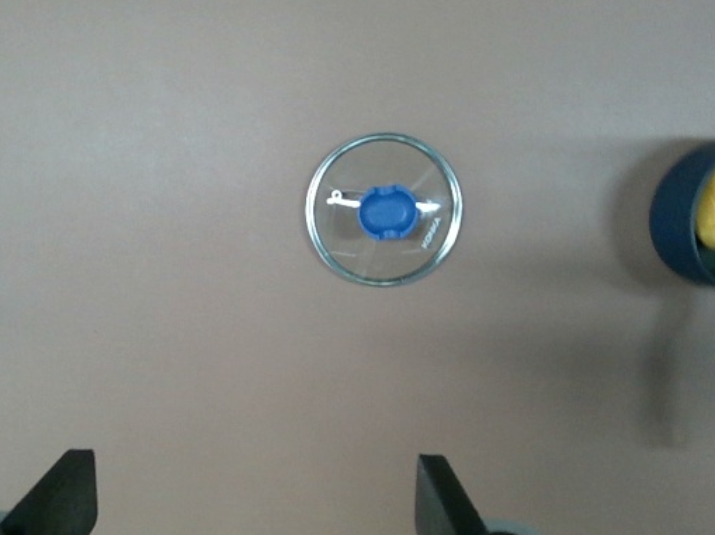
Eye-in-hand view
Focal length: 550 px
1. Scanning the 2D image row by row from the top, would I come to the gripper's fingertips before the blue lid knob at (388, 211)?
No.
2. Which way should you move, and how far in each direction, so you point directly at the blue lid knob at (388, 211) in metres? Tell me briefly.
Roughly 0.11 m right and 0.10 m up.
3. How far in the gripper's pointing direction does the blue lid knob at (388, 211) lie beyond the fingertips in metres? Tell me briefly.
Around 0.42 m forward.
